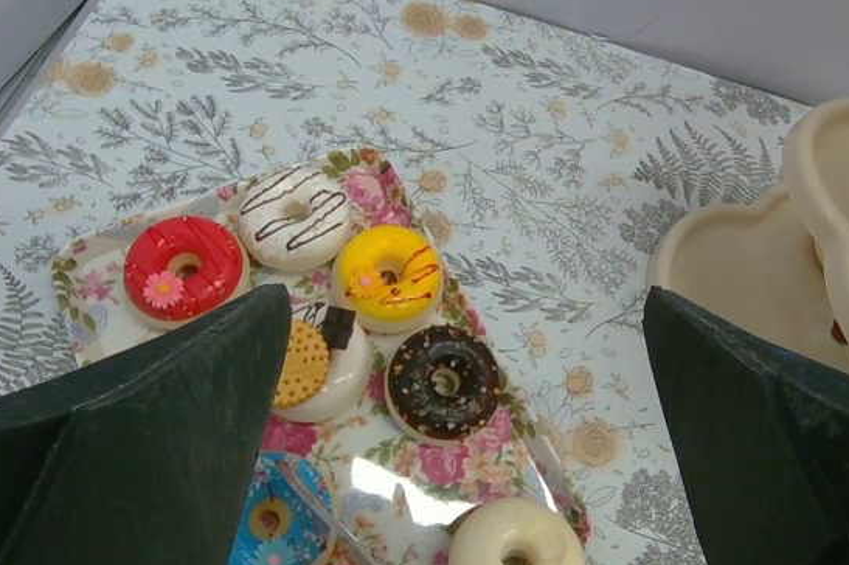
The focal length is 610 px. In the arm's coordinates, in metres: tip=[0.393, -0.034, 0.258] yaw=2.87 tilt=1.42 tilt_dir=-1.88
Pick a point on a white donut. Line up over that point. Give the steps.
White donut: at (514, 548)
Spot straight below the gripper: (371, 463)
Gap right in the picture: about 0.073 m
Gap up in the picture: about -0.043 m
Picture right, in the arm's axes = (cos(yaw), sin(yaw)) = (cos(2.87), sin(2.87)) = (-0.963, 0.268)
Picture up, in the arm's axes = (-sin(yaw), cos(yaw)) = (-0.268, -0.963)
Move = gap right * picture right + gap up * picture up = 0.073 * (-0.963, 0.268) + (-0.043) * (-0.268, -0.963) = (-0.059, 0.061) m
Target = tip + move = (0.393, -0.034) + (-0.059, 0.061) = (0.334, 0.027) m
Distance to move = sqrt((-0.059)^2 + 0.061^2) = 0.085 m
Lined up before moving (within 0.02 m)? 0.085 >= 0.02, so no
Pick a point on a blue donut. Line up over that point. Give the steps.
Blue donut: at (284, 542)
Spot straight below the gripper: (371, 463)
Gap right in the picture: about -0.041 m
Gap up in the picture: about -0.044 m
Picture right, in the arm's axes = (cos(yaw), sin(yaw)) = (cos(2.87), sin(2.87)) = (-0.963, 0.268)
Picture up, in the arm's axes = (-sin(yaw), cos(yaw)) = (-0.268, -0.963)
Move = gap right * picture right + gap up * picture up = -0.041 * (-0.963, 0.268) + (-0.044) * (-0.268, -0.963) = (0.051, 0.031) m
Target = tip + move = (0.393, -0.034) + (0.051, 0.031) = (0.444, -0.003) m
Distance to move = sqrt(0.051^2 + 0.031^2) = 0.060 m
Lined up before moving (within 0.02 m)? 0.060 >= 0.02, so no
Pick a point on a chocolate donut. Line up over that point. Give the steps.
Chocolate donut: at (440, 356)
Spot straight below the gripper: (371, 463)
Gap right in the picture: about 0.031 m
Gap up in the picture: about 0.055 m
Picture right, in the arm's axes = (cos(yaw), sin(yaw)) = (cos(2.87), sin(2.87)) = (-0.963, 0.268)
Picture up, in the arm's axes = (-sin(yaw), cos(yaw)) = (-0.268, -0.963)
Move = gap right * picture right + gap up * picture up = 0.031 * (-0.963, 0.268) + 0.055 * (-0.268, -0.963) = (-0.045, -0.045) m
Target = tip + move = (0.393, -0.034) + (-0.045, -0.045) = (0.348, -0.079) m
Distance to move = sqrt((-0.045)^2 + (-0.045)^2) = 0.064 m
Lined up before moving (within 0.02 m)? 0.064 >= 0.02, so no
